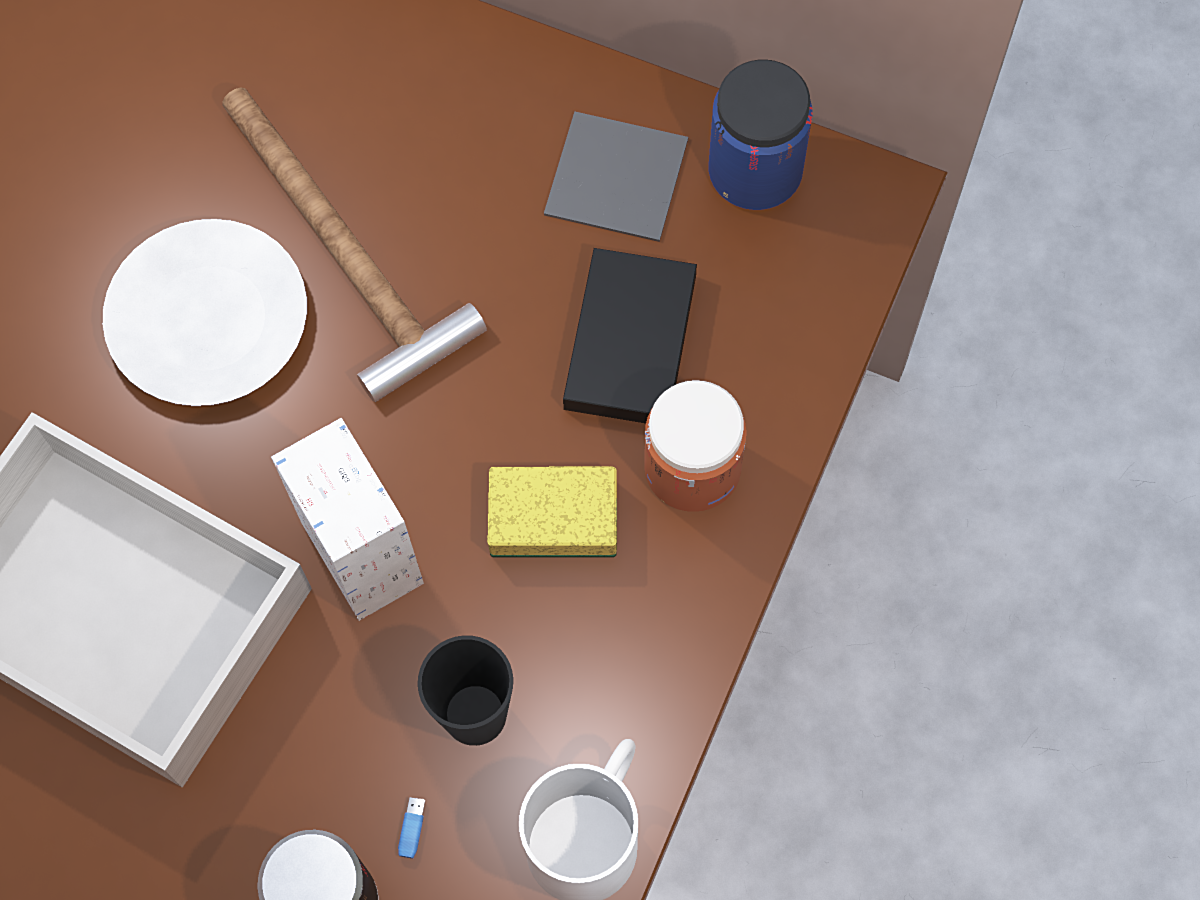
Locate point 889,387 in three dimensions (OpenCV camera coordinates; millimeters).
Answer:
(329, -71, 2376)

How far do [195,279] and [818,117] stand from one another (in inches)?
23.32

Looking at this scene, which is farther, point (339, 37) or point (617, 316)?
point (339, 37)

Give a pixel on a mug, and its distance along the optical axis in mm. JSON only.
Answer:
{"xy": [582, 828], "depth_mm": 1582}

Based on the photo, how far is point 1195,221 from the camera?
244.5 centimetres

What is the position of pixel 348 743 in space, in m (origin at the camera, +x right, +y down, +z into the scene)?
(-0.194, 0.226, 1.611)

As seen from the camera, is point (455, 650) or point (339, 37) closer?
point (455, 650)

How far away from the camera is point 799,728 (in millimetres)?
2240

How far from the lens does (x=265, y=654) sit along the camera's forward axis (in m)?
1.628

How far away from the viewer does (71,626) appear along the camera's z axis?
164.4cm

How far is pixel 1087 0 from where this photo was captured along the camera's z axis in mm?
2551

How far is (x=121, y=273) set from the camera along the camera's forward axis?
5.690ft

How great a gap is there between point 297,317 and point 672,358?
311 mm

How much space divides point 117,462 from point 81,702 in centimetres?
18.8

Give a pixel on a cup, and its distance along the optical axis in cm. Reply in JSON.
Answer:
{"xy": [467, 688], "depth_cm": 162.1}

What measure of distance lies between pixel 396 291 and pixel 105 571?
33.1 cm

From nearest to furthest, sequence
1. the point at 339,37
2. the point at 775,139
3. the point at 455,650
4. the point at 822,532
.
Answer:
the point at 455,650
the point at 775,139
the point at 339,37
the point at 822,532

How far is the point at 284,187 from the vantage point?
1.762 m

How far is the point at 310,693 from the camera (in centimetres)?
162.6
